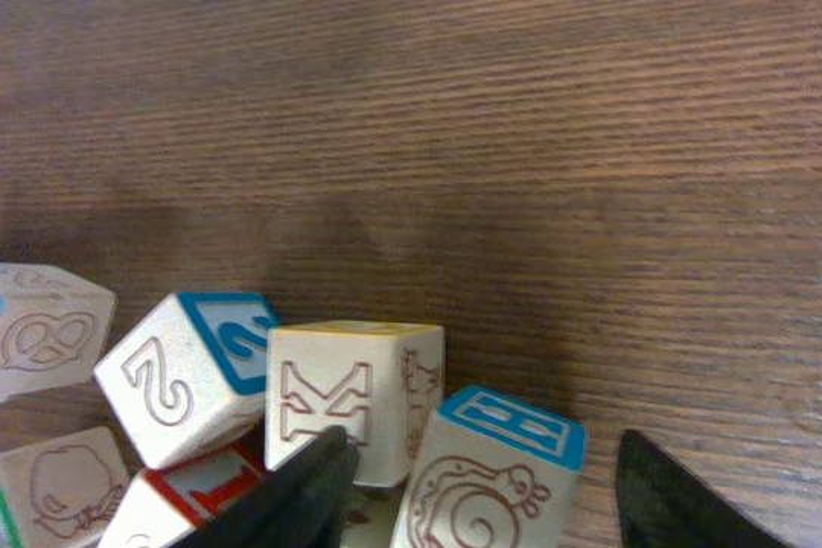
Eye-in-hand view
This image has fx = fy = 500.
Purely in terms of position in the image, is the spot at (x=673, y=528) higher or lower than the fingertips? In the image, the spot at (x=673, y=528) appears lower than the fingertips.
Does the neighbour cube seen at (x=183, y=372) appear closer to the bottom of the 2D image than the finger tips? No.
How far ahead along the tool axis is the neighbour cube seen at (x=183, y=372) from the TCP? 20 millimetres more.
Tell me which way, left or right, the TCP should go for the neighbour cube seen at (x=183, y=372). My answer: left.
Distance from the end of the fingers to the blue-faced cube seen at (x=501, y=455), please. roughly 4 millimetres
